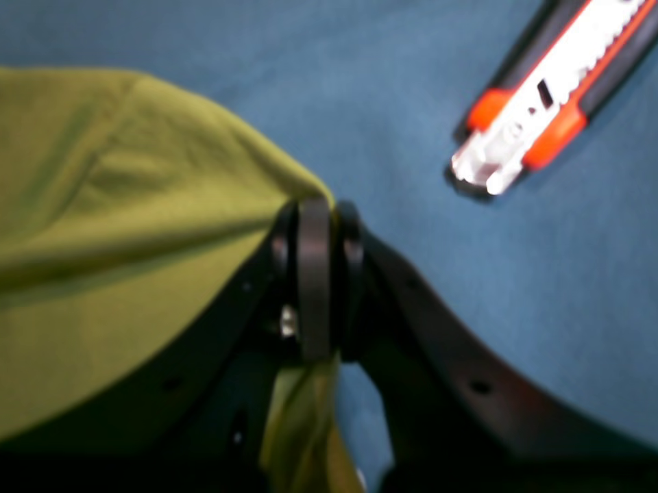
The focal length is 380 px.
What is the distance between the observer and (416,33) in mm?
152

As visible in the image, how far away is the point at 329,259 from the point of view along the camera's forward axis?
9.4 cm

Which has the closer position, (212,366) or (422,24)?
(212,366)

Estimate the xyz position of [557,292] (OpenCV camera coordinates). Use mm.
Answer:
(83, 17, 135)

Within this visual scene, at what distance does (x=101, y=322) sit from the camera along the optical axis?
0.141m

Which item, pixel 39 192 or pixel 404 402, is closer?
pixel 404 402

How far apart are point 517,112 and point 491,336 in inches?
3.25

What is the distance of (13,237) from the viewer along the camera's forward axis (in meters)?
0.144

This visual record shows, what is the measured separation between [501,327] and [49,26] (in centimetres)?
24.3

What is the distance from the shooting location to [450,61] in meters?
0.149

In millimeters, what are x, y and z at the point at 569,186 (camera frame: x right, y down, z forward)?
(89, -22, 139)

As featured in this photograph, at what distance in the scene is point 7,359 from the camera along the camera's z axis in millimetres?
146

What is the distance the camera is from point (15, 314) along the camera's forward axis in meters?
0.147

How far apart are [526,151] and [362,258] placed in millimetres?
86

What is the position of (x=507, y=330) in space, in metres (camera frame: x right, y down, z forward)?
(0.065, 0.030, 0.136)

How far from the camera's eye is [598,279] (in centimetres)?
13.4

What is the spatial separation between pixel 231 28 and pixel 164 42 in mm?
32

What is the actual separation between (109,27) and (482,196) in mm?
184

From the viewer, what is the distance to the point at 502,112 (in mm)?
138

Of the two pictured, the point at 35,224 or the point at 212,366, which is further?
the point at 35,224

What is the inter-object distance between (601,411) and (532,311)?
0.131ft
